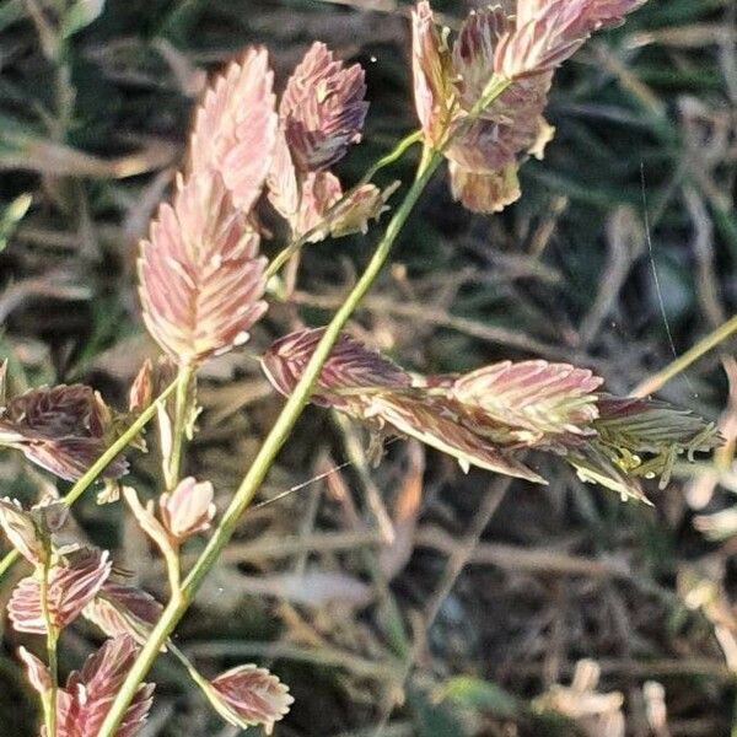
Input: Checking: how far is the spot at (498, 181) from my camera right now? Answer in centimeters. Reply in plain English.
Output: From the lens, the spot at (498, 181) is about 10.6 cm away.
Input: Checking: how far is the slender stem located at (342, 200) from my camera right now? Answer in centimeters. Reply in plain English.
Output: From the lens, the slender stem located at (342, 200) is about 9.8 cm away.
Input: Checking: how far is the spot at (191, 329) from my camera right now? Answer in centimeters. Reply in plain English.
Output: From the lens, the spot at (191, 329) is about 8.8 cm away.
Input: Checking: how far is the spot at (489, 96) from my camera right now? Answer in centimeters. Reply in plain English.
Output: From the lens, the spot at (489, 96) is about 9.4 cm away.
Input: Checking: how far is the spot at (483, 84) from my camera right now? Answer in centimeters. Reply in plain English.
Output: From the lens, the spot at (483, 84) is about 9.4 cm away.
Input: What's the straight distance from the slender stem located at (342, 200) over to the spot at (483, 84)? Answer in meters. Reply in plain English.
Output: A straight line from the slender stem located at (342, 200) to the spot at (483, 84) would be 0.010 m long.
